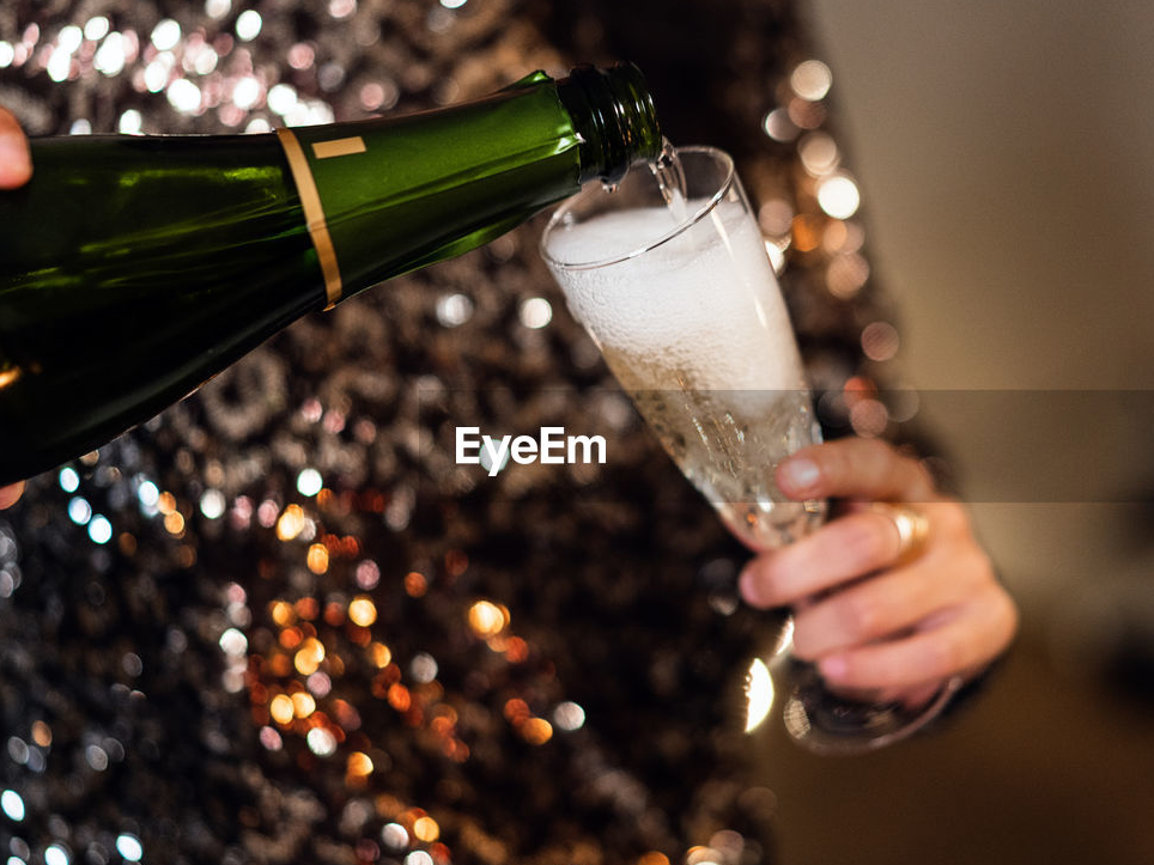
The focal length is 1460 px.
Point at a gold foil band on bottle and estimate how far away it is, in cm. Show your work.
Location: (313, 214)
Opposite edges: (287, 127), (336, 300)
Span in the image = √((336 − 287)² + (300 − 127)²) = 180 px
Actual span ≈ 4.7 cm
Depth = focal length × actual span ÷ span in the image = 1460 × 4.7 ÷ 180 = 38.1 cm
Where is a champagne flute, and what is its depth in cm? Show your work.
Location: (714, 377)
Opposite edges: (631, 170), (861, 749)
Span in the image = √((861 − 631)² + (749 − 170)²) = 623 px
Actual span ≈ 18.7 cm
Depth = focal length × actual span ÷ span in the image = 1460 × 18.7 ÷ 623 = 43.8 cm
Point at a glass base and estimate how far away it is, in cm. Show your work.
Location: (850, 716)
Opposite edges: (783, 711), (939, 714)
Span in the image = √((939 − 783)² + (714 − 711)²) = 156 px
Actual span ≈ 5.4 cm
Depth = focal length × actual span ÷ span in the image = 1460 × 5.4 ÷ 156 = 50.5 cm
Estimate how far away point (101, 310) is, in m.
0.372
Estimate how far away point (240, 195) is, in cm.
38.3
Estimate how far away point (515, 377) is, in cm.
53.8
